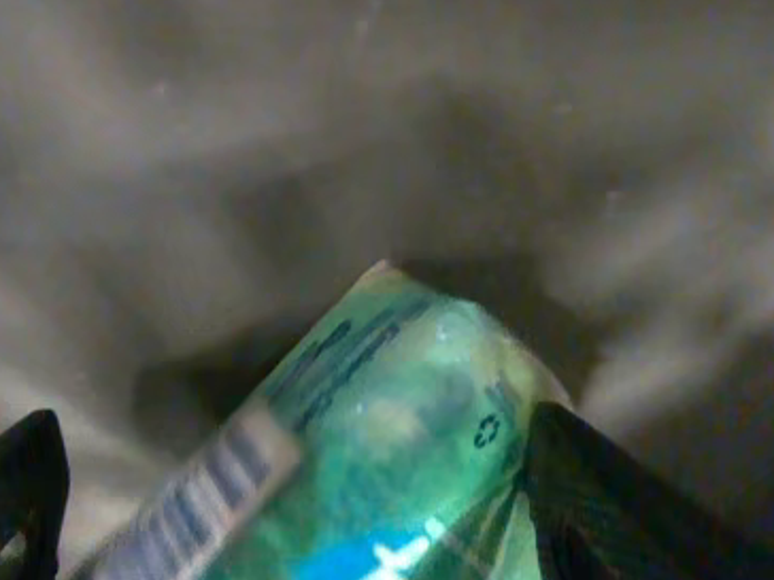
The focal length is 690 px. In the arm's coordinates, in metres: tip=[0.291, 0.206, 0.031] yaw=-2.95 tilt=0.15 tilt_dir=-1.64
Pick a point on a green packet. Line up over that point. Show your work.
Green packet: at (349, 479)
Spot straight below the gripper: (294, 445)
Offset right in the image ≈ 0.006 m
Offset up in the image ≈ 0.005 m (measured parallel to the ground, though from here the point appears below the landing spot)
Image right, in the arm's axes = (cos(yaw), sin(yaw)) = (cos(-2.95), sin(-2.95)) = (-0.982, -0.190)
Image up, in the arm's axes = (-sin(yaw), cos(yaw)) = (0.190, -0.982)
Move = offset right × image right + offset up × image up = 0.006 × (-0.982, -0.190) + 0.005 × (0.190, -0.982) = (-0.005, -0.006) m
Target = tip + move = (0.291, 0.206) + (-0.005, -0.006) = (0.286, 0.200) m
Length of the move = √((-0.005)² + (-0.006)²) = 0.008 m
Lined up before moving (within 0.02 m)? 0.008 < 0.02, so yes
